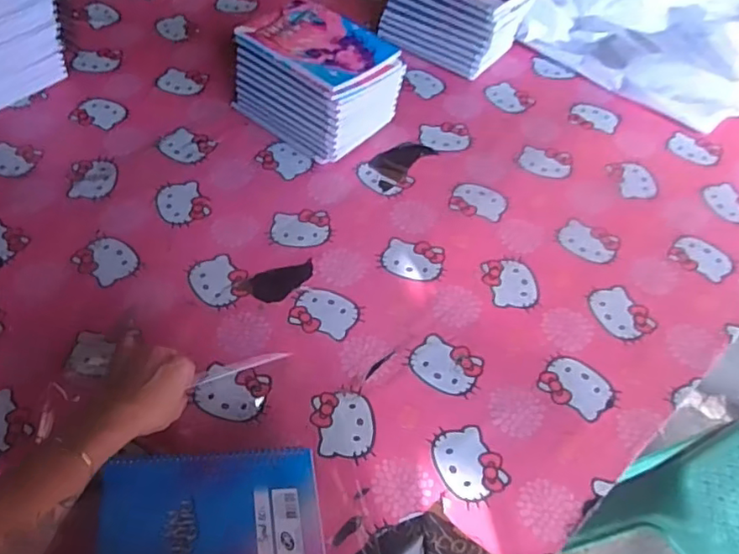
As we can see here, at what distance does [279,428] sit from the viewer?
25.05 inches

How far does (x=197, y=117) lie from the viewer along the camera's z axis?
0.975 m

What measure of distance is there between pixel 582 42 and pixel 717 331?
647mm

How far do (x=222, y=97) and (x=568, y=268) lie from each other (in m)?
0.611

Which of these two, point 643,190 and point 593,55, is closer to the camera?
point 643,190

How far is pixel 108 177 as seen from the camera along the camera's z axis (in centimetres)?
84.3

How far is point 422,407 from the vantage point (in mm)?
693

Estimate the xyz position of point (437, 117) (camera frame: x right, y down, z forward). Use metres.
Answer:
(0.101, -0.260, 1.079)

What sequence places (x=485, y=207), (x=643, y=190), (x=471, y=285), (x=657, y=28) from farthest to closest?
(x=657, y=28) → (x=643, y=190) → (x=485, y=207) → (x=471, y=285)

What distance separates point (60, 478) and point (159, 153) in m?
0.616

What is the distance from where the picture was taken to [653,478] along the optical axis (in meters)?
1.136

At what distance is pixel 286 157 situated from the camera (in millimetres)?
939

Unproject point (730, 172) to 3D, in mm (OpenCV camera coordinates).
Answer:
(556, -154, 1110)

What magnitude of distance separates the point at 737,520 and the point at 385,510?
2.328ft

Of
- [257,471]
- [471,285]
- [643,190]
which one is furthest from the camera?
[643,190]

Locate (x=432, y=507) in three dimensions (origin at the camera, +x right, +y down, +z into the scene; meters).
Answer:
(0.063, 0.243, 0.615)

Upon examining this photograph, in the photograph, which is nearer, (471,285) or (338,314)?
(338,314)

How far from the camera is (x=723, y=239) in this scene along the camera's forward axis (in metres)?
0.996

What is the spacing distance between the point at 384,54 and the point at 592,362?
1.701 ft

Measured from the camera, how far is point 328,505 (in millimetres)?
589

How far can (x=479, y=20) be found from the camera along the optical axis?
1.099 meters

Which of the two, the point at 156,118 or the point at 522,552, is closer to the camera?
the point at 522,552

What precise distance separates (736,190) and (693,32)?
0.449 metres
